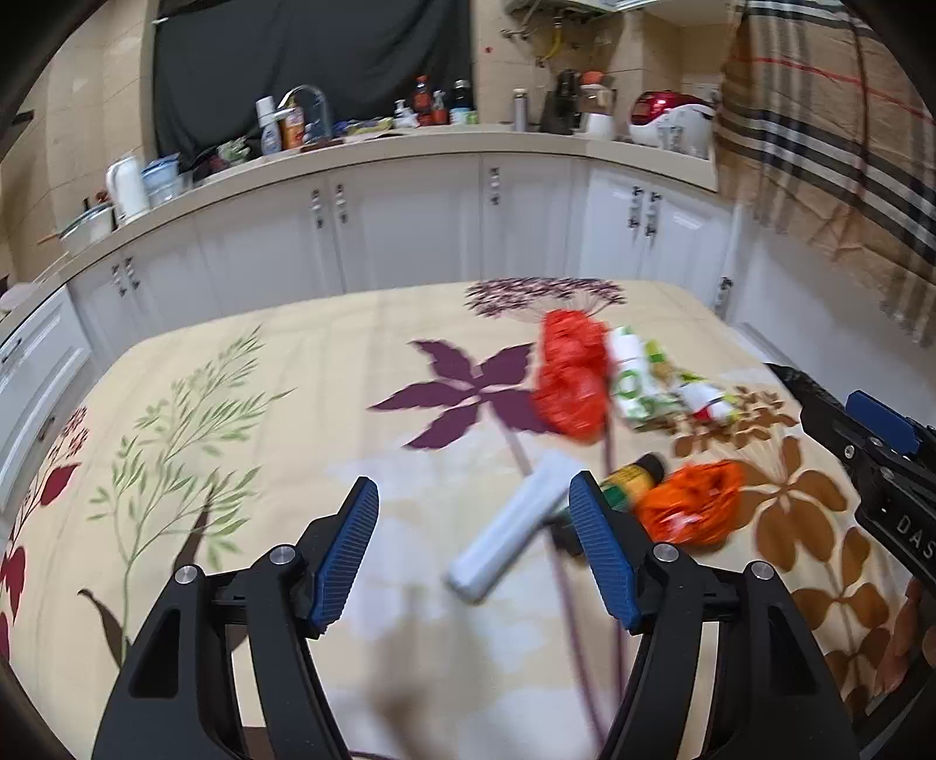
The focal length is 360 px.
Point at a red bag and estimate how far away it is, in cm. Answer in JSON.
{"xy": [570, 397], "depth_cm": 20.6}
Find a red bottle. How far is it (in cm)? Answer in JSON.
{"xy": [420, 99], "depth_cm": 112.2}
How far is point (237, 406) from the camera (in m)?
0.235
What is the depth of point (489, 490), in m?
0.182
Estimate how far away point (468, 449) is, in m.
0.204
